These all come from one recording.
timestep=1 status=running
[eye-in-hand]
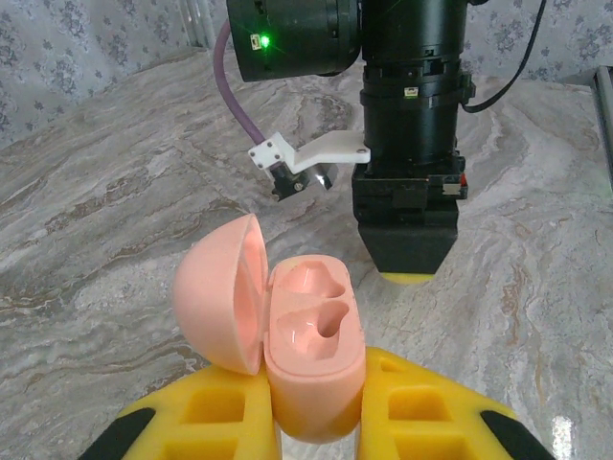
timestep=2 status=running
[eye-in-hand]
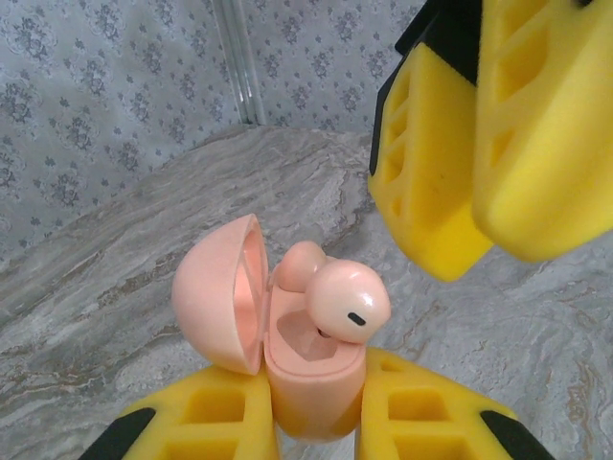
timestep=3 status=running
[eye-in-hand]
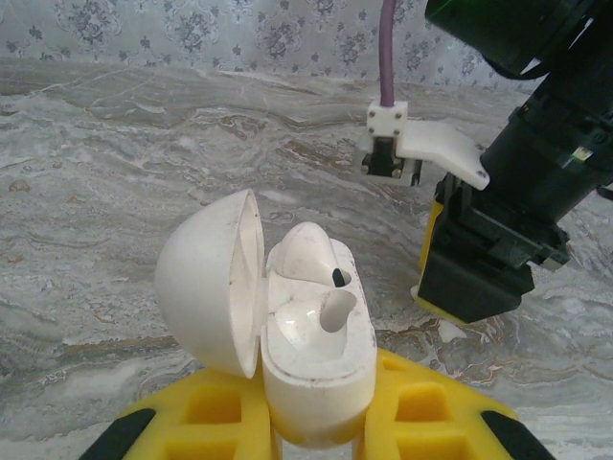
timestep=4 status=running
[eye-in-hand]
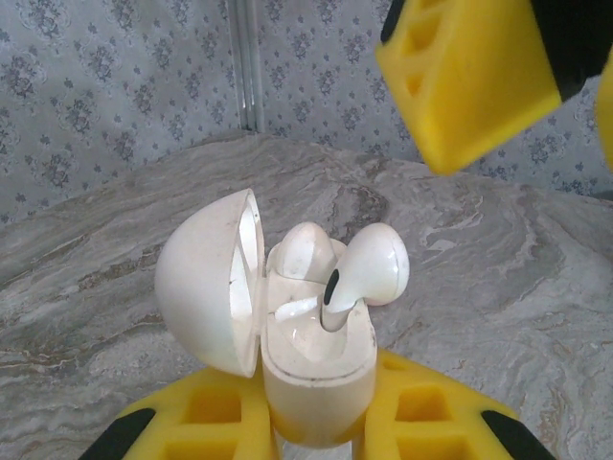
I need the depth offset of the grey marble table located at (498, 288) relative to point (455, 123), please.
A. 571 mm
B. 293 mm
B. 293 mm
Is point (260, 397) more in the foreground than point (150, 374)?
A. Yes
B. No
A. Yes
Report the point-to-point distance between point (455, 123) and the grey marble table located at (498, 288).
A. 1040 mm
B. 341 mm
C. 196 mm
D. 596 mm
B. 341 mm
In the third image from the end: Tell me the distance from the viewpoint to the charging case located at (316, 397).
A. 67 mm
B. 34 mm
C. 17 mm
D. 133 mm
A. 67 mm
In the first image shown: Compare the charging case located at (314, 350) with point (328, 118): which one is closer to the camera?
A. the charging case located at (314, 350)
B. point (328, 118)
A. the charging case located at (314, 350)
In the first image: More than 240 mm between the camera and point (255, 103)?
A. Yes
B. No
A. Yes
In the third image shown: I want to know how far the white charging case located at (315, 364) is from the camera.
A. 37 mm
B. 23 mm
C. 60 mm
C. 60 mm
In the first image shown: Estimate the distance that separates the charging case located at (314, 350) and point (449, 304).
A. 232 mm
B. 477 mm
A. 232 mm
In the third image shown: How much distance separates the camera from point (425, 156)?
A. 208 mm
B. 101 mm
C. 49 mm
A. 208 mm
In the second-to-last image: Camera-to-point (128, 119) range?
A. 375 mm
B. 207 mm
A. 375 mm
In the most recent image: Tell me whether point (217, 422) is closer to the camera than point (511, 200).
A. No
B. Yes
B. Yes
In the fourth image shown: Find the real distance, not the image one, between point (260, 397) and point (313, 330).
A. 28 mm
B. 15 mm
B. 15 mm
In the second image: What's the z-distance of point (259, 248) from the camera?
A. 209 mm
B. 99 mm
B. 99 mm
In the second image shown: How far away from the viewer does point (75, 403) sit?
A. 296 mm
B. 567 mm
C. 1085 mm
A. 296 mm
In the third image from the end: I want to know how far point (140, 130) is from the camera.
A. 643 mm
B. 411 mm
A. 643 mm
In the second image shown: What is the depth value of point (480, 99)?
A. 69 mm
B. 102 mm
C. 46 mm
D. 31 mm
A. 69 mm
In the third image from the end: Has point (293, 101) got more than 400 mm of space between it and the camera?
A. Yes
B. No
A. Yes
